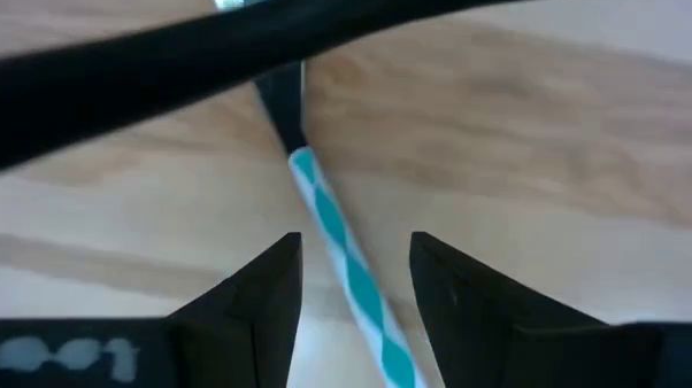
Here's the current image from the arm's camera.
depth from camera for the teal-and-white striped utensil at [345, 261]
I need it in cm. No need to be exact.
12

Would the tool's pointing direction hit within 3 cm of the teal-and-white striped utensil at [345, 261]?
yes

